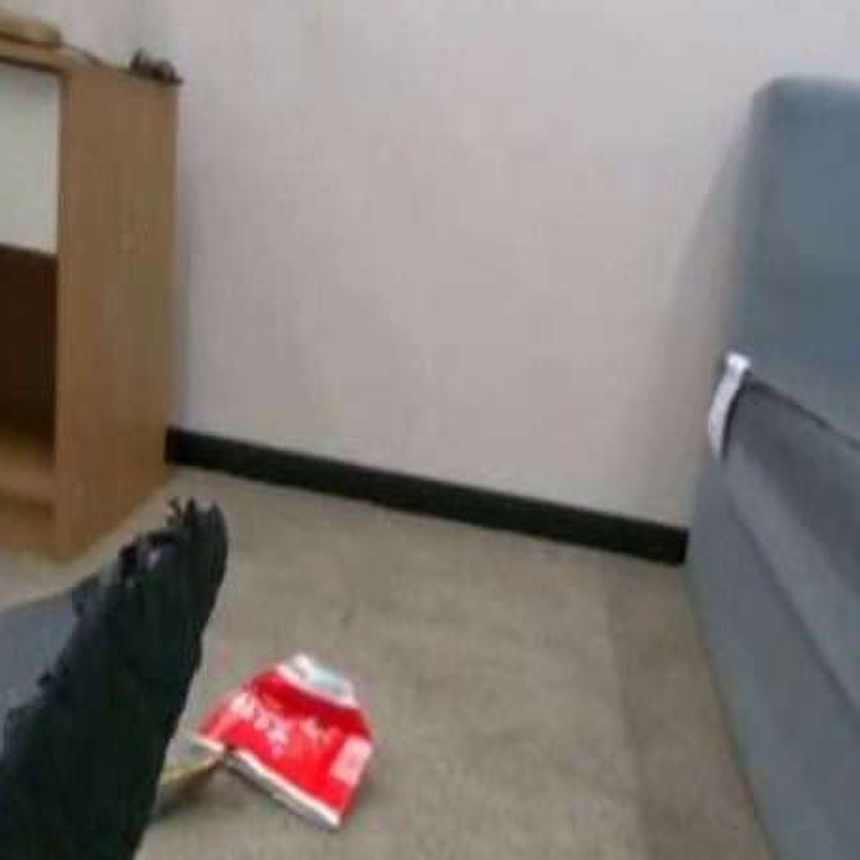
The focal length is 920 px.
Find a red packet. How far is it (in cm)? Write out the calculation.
Location: (290, 728)
Opposite edges: (241, 690), (362, 774)
Size in pixels = sqrt((362 - 241)**2 + (774 - 690)**2) = 147 px
Physical size ~ 13.9 cm
Distance = focal length * physical size / size in pixels = 920 * 13.9 / 147 = 87.0 cm
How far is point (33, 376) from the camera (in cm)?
134.9
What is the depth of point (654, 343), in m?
1.428
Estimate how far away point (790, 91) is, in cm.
122.1
